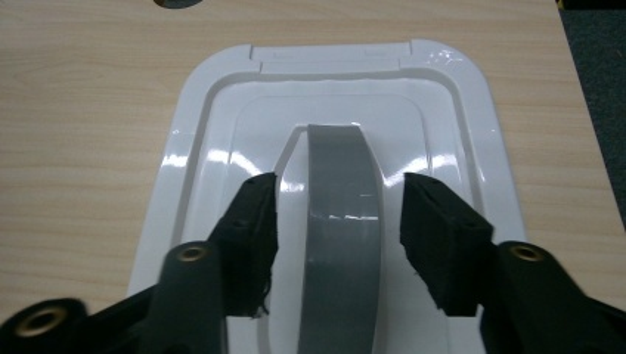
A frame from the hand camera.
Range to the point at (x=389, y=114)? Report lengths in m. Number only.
0.176
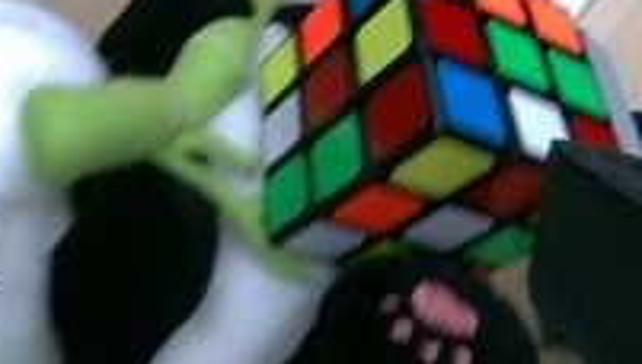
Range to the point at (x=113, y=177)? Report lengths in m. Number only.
0.153
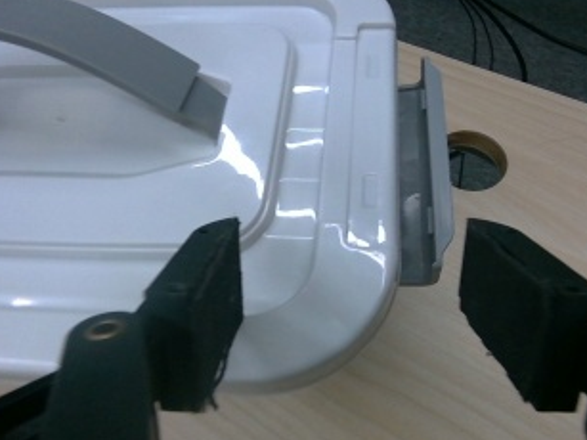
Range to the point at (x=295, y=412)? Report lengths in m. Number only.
0.221
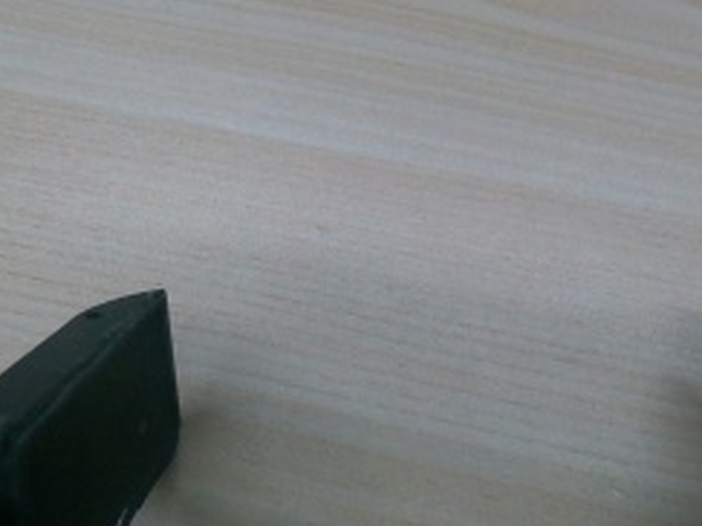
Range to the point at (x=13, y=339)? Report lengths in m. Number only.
0.111
